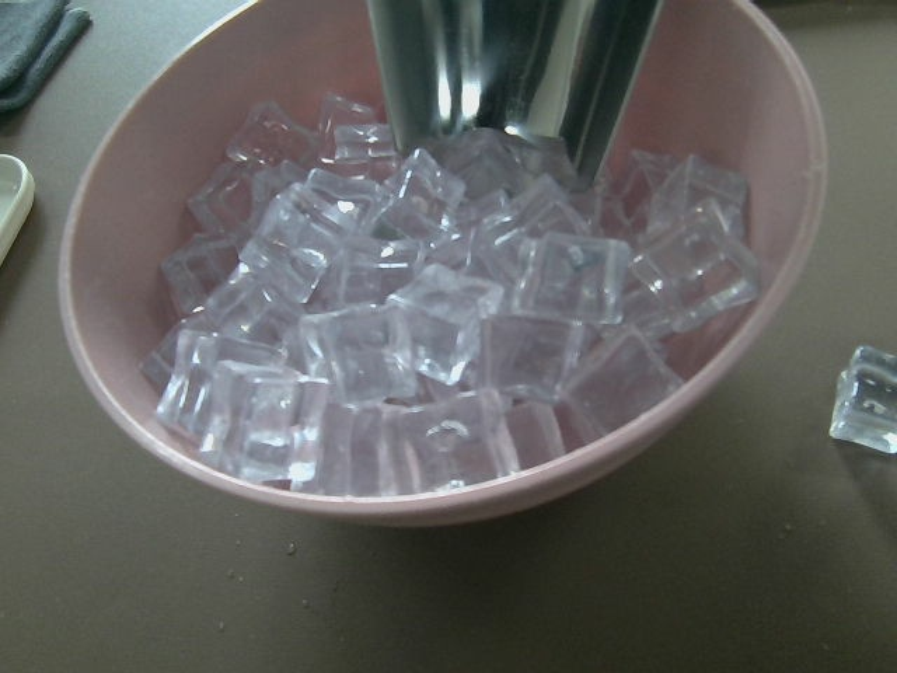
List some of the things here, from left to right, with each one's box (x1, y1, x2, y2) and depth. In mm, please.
- dark gray cloth: [0, 0, 90, 112]; 418 mm
- pink bowl: [59, 0, 827, 524]; 191 mm
- clear ice cube: [157, 329, 285, 440]; 177 mm
- clear ice cube: [160, 234, 238, 317]; 219 mm
- clear ice cube: [226, 101, 318, 165]; 237 mm
- clear ice cube: [299, 306, 416, 404]; 178 mm
- clear ice cube: [318, 93, 377, 163]; 243 mm
- metal cup: [367, 0, 663, 184]; 203 mm
- clear ice cube: [387, 264, 503, 384]; 182 mm
- clear ice cube: [631, 209, 760, 332]; 173 mm
- clear ice cube: [830, 345, 897, 454]; 202 mm

